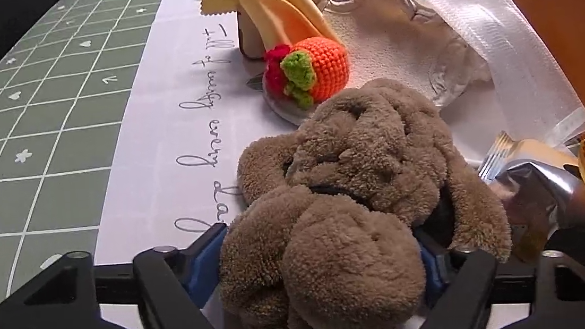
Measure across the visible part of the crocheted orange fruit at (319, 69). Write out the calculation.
Real size ≈ 5.5 cm
Edge pixels: (267, 83), (348, 62)
Apparent size = √((348 − 267)² + (83 − 62)²) = 84 px
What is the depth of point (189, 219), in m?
0.19
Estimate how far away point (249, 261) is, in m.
0.12
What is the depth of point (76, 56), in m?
0.34
